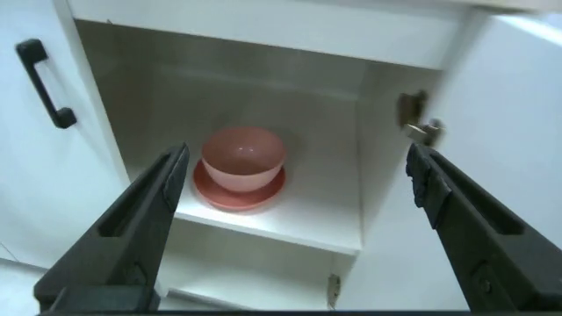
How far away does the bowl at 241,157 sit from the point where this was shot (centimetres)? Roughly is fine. 53
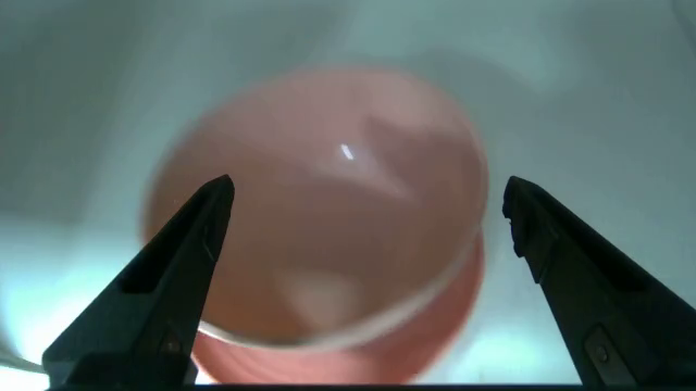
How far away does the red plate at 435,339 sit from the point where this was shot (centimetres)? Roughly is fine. 14
